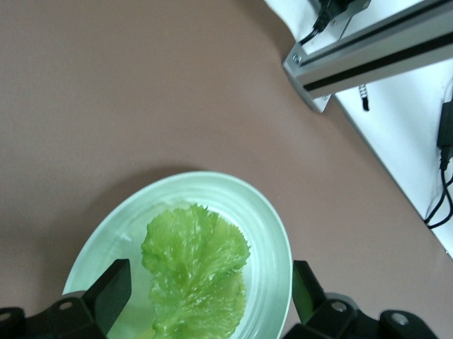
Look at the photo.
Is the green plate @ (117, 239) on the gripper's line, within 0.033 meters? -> no
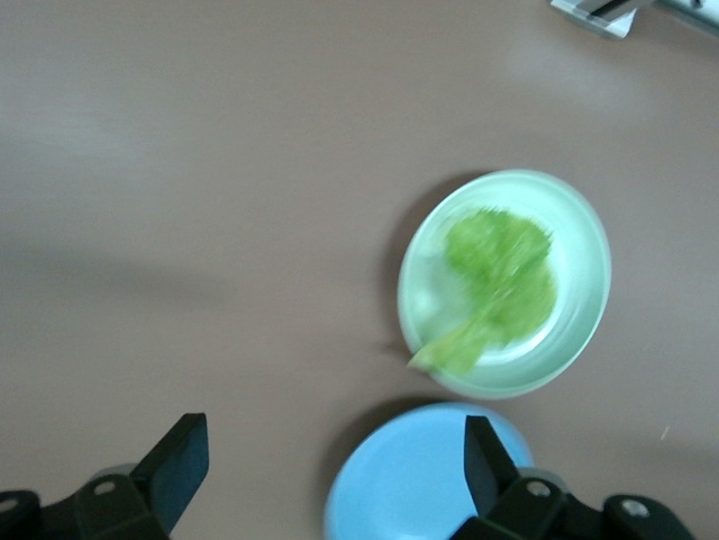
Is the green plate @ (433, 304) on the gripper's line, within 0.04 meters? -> no
